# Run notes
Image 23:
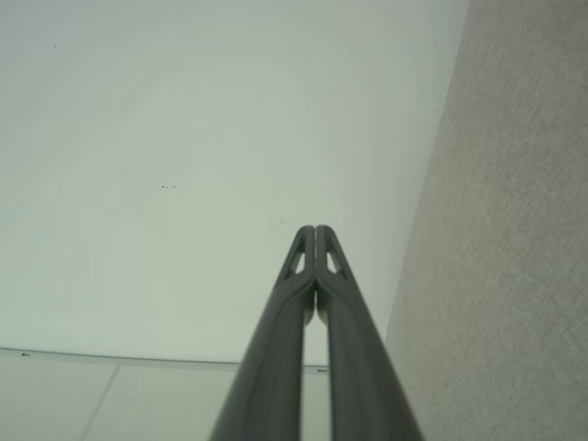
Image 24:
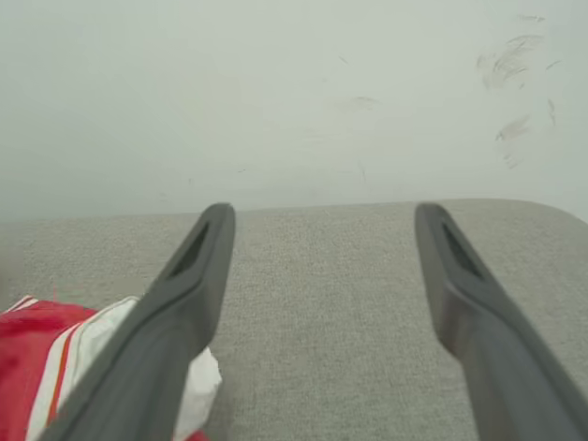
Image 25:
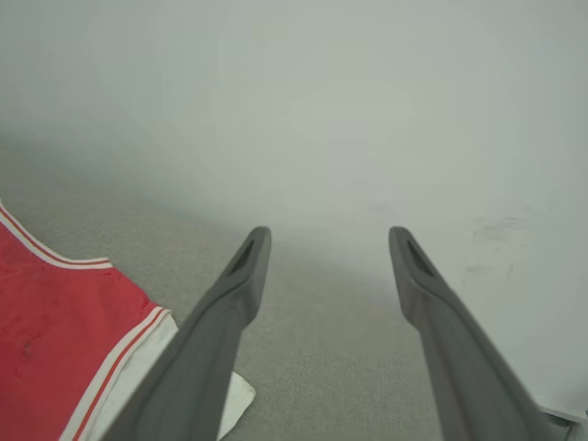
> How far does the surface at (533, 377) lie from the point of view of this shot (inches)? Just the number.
26.0
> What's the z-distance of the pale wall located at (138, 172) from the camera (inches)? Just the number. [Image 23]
24.4
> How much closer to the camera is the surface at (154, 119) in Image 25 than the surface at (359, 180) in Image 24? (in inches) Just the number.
4.0
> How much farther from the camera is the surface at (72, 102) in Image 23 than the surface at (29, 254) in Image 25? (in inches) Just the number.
9.8
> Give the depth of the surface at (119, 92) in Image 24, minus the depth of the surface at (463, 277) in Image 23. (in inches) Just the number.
11.6
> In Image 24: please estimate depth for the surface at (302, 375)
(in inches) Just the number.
10.6
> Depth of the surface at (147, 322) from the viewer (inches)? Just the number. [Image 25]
11.9
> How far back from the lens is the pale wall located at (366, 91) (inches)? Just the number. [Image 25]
16.3
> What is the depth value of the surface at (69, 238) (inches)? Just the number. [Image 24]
16.7
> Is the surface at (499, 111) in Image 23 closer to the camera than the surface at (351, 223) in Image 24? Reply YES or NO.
YES
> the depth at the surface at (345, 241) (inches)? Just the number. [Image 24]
15.7
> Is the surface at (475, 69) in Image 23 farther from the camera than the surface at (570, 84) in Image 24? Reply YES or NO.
NO
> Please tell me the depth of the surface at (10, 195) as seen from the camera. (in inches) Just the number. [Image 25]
15.2
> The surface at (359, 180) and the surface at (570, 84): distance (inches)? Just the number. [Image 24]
12.3
